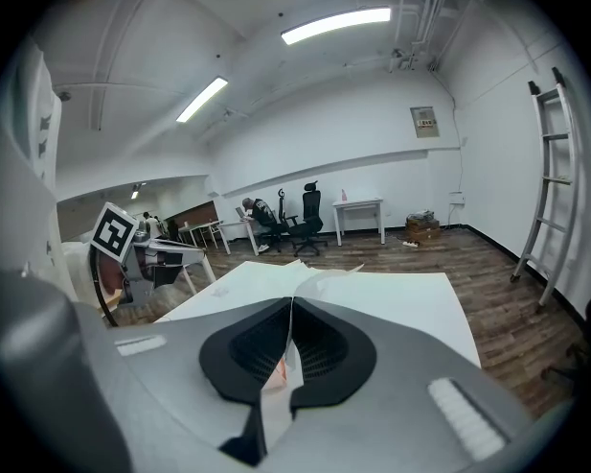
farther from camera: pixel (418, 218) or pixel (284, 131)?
I think pixel (284, 131).
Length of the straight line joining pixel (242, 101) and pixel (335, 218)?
About 9 ft apart.
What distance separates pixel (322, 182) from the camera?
Roughly 8 ft from the viewpoint.
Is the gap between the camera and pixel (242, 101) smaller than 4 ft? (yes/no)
No
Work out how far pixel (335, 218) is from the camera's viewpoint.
About 7 ft.
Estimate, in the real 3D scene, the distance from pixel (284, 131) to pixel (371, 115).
About 5 ft, straight-line.
